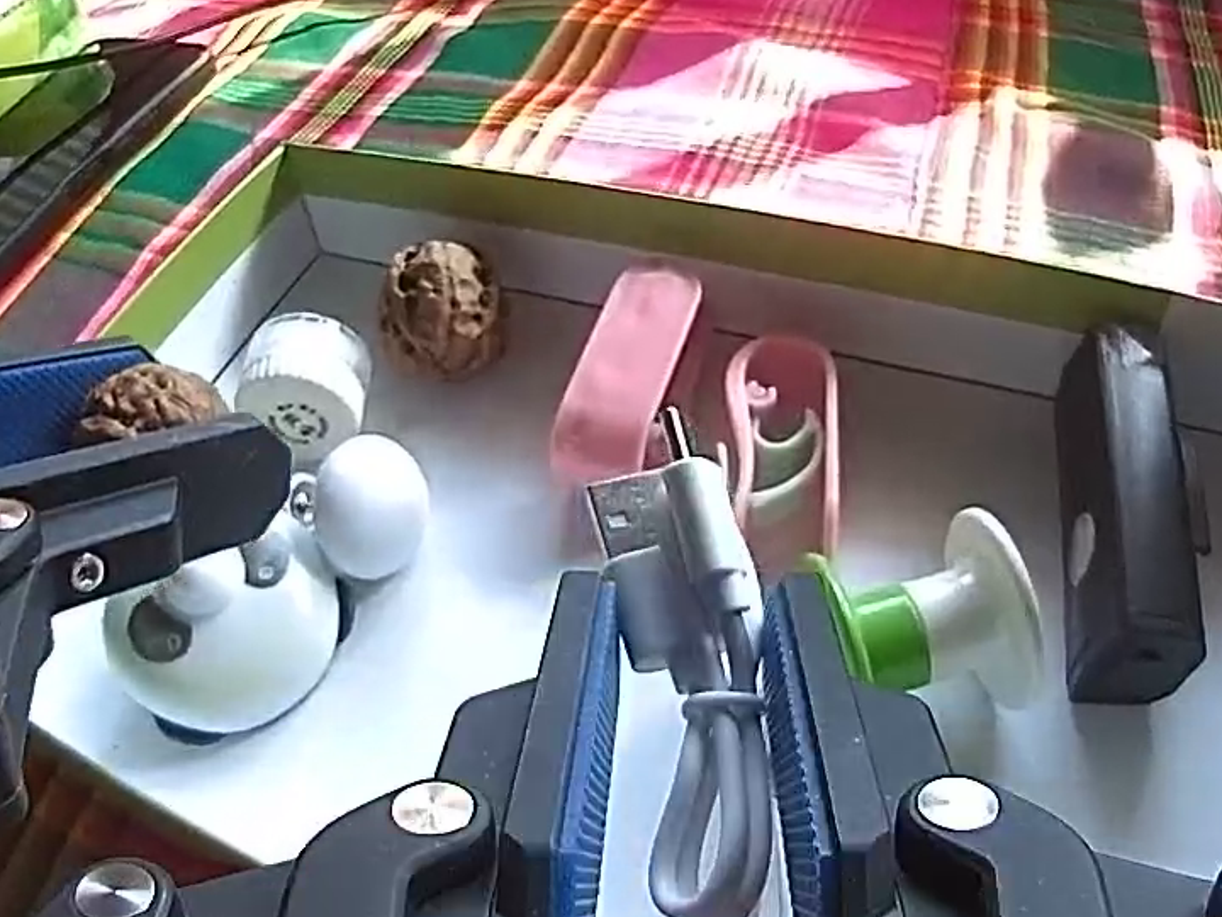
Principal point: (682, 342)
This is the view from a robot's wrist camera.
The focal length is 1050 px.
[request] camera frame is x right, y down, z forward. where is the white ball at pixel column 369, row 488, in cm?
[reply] (-5.5, 2.5, 17.9)
